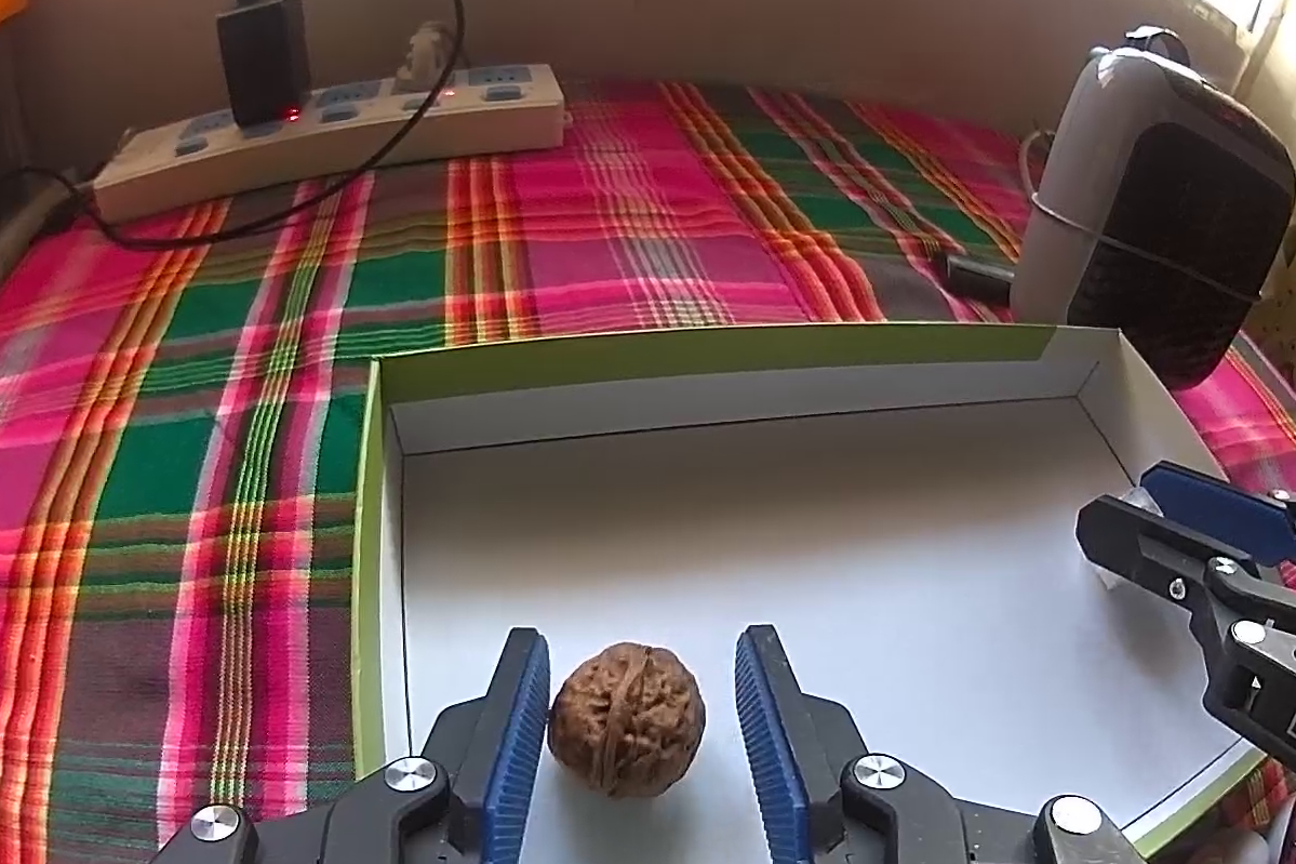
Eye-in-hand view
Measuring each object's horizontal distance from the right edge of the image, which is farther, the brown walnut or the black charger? the black charger
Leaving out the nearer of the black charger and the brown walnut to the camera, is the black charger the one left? yes
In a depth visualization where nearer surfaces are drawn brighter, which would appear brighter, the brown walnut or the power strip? the brown walnut
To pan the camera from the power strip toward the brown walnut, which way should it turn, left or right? right
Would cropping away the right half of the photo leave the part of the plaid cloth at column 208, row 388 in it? yes
